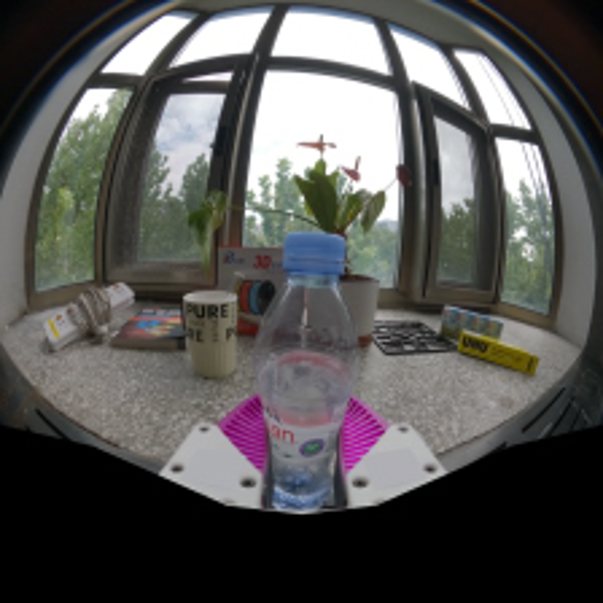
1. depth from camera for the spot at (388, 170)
Looks like 0.835 m.
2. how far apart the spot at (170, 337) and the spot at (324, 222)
Looks like 0.413 m.
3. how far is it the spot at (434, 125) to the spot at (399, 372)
Approximately 1.030 m.
